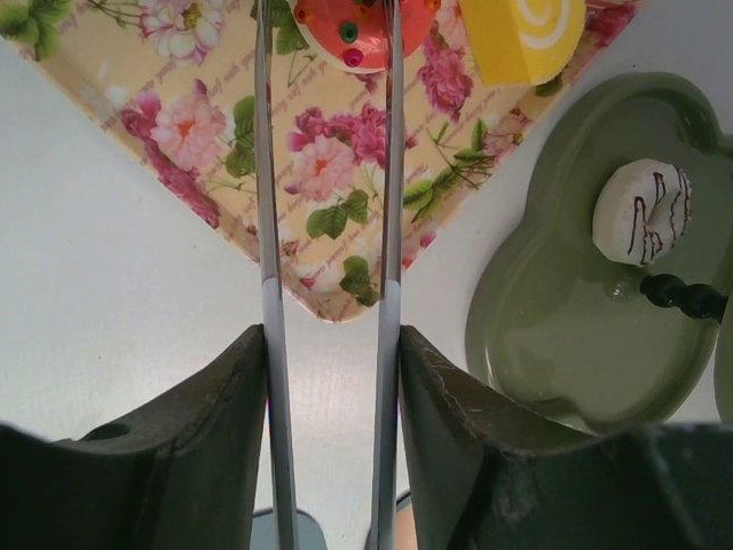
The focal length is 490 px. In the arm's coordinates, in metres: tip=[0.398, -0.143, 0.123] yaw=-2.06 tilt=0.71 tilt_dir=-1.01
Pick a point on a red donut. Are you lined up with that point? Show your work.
Red donut: at (348, 23)
Where the gripper would land, going straight down: (254, 263)
Offset right in the image: about 0.036 m
Offset up in the image: about 0.102 m
Image right, in the arm's axes = (cos(yaw), sin(yaw)) = (cos(-2.06), sin(-2.06)) = (-0.470, -0.883)
Image up, in the arm's axes = (-sin(yaw), cos(yaw)) = (0.883, -0.470)
Move = offset right * image right + offset up * image up = 0.036 * (-0.470, -0.883) + 0.102 * (0.883, -0.470) = (0.073, -0.080) m
New position = tip + move = (0.398, -0.143) + (0.073, -0.080) = (0.471, -0.223) m
Distance to move = sqrt(0.073^2 + (-0.080)^2) = 0.108 m
Lined up (within 0.02 m)? 0.108 >= 0.02, so no
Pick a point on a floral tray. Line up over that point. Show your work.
Floral tray: at (182, 126)
Where the gripper would land, going straight down: (254, 263)
Offset right in the image: about -0.028 m
Offset up in the image: about 0.063 m
Image right, in the arm's axes = (cos(yaw), sin(yaw)) = (cos(-2.06), sin(-2.06)) = (-0.470, -0.883)
Image up, in the arm's axes = (-sin(yaw), cos(yaw)) = (0.883, -0.470)
Move = offset right * image right + offset up * image up = -0.028 * (-0.470, -0.883) + 0.063 * (0.883, -0.470) = (0.069, -0.005) m
New position = tip + move = (0.398, -0.143) + (0.069, -0.005) = (0.467, -0.148) m
Distance to move = sqrt(0.069^2 + (-0.005)^2) = 0.069 m
Lined up to begin with (within 0.02 m)? 0.069 >= 0.02, so no
